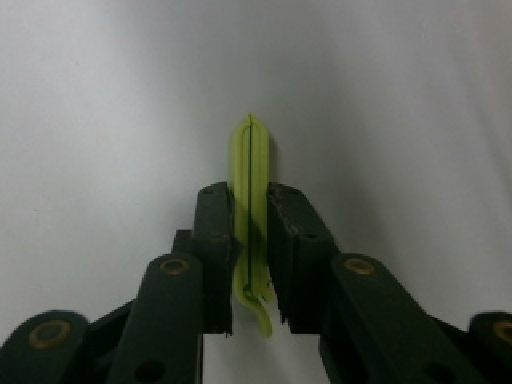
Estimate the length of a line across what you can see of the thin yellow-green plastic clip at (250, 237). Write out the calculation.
True size ~ 5.0 cm
Opposite edges: (247, 117), (253, 311)
Size in the image = sqrt((253 - 247)**2 + (311 - 117)**2) = 194 px
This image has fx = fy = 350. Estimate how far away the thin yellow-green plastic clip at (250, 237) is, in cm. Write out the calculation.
Depth = focal length * true size / size in the image = 350 * 5.0 / 194 = 9.0 cm
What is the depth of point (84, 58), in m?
0.108
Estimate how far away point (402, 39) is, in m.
0.116
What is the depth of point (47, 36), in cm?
10.6
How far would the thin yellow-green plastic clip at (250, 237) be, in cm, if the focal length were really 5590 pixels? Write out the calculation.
Depth = focal length * true size / size in the image = 5590 * 5.0 / 194 = 144.1 cm
